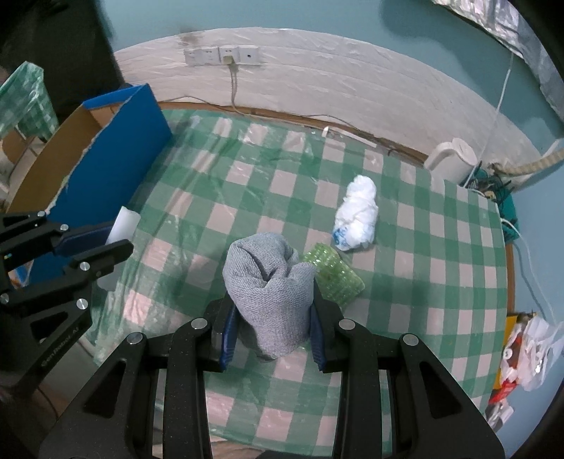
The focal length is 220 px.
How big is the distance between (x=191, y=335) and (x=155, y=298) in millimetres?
179

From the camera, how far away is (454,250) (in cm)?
23.8

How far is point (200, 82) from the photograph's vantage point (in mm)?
776

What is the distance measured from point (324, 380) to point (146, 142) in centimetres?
38.1

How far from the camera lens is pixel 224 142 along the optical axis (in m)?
0.295

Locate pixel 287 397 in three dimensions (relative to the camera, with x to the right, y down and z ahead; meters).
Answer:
(0.015, 0.170, 0.172)

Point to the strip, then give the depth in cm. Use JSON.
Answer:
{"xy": [123, 221], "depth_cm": 13.4}

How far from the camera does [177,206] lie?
0.254 meters

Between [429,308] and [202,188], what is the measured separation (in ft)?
1.104

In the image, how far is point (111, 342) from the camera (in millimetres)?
178

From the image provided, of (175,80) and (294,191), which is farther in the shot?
(175,80)

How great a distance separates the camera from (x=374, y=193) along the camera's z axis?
0.235 meters

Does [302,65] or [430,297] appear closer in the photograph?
[430,297]

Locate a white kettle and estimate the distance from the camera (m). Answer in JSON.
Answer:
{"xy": [451, 159], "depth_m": 0.508}

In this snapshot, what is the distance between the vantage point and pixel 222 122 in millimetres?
304

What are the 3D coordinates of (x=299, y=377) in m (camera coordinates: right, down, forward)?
(0.027, 0.152, 0.184)

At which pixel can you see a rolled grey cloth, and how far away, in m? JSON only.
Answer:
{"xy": [270, 282], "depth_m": 0.083}

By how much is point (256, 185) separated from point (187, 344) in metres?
0.235

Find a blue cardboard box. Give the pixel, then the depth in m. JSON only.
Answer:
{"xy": [116, 152], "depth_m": 0.214}

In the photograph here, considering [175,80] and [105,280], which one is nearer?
[105,280]

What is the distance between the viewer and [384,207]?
26.7 centimetres
